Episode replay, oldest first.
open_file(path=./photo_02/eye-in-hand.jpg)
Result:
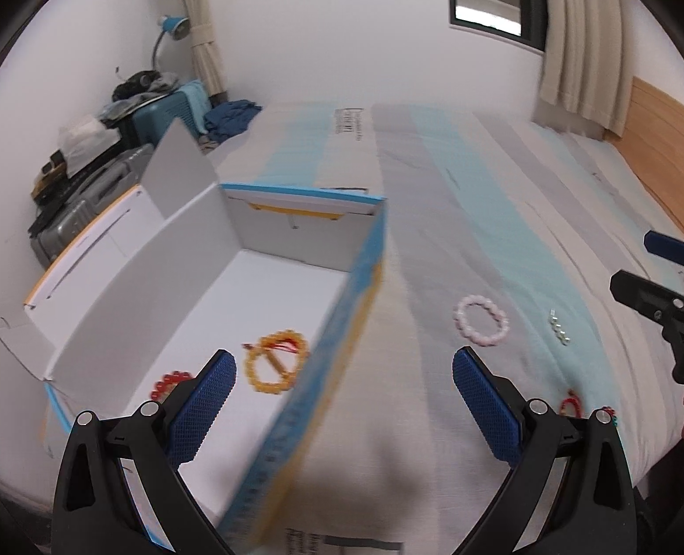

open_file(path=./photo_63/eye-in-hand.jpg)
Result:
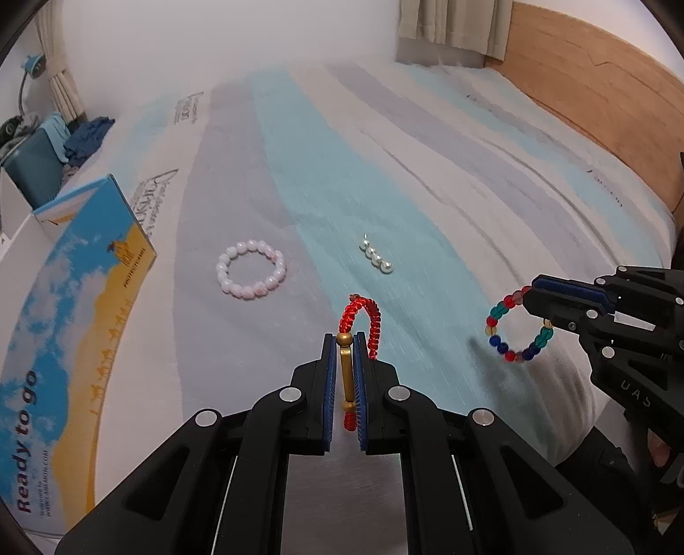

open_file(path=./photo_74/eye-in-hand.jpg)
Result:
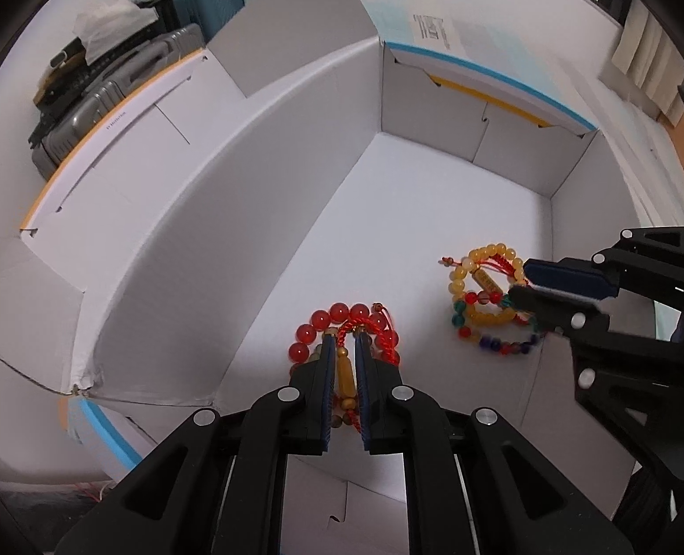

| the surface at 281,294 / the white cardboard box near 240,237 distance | 69mm |
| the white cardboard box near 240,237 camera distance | 145mm |
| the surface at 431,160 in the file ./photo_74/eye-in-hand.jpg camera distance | 259mm |
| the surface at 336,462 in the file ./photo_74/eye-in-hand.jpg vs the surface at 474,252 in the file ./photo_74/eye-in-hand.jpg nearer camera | the surface at 336,462 in the file ./photo_74/eye-in-hand.jpg |
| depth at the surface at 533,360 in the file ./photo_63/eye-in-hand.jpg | 193mm |
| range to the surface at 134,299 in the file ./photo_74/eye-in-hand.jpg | 87mm |
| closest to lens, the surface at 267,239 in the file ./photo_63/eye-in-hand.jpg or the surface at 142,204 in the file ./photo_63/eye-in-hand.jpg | the surface at 267,239 in the file ./photo_63/eye-in-hand.jpg |
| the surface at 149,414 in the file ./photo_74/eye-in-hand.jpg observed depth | 98mm |
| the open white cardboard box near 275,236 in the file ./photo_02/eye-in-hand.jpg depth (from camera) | 354mm |
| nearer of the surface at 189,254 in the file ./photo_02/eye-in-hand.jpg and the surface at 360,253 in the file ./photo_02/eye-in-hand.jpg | the surface at 360,253 in the file ./photo_02/eye-in-hand.jpg |
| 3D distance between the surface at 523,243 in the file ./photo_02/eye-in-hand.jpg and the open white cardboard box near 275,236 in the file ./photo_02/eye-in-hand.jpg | 409mm |
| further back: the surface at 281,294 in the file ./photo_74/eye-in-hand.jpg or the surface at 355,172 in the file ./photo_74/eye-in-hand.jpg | the surface at 355,172 in the file ./photo_74/eye-in-hand.jpg |
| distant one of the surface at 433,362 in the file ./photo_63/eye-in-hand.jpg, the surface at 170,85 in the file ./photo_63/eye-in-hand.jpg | the surface at 170,85 in the file ./photo_63/eye-in-hand.jpg |
